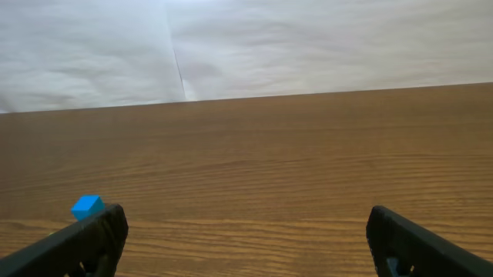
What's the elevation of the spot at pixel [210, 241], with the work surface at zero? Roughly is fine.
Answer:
approx. 0 inches
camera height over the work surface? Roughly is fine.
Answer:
approx. 10 inches
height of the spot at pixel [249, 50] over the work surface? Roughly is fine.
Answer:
approx. 5 inches
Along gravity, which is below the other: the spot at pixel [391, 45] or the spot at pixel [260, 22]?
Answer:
the spot at pixel [391, 45]
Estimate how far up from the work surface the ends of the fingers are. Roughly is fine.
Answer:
approx. 7 inches
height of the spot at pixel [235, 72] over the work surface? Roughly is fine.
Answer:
approx. 3 inches
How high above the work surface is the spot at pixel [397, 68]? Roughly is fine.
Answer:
approx. 2 inches
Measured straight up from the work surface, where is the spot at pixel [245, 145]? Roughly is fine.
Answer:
approx. 0 inches
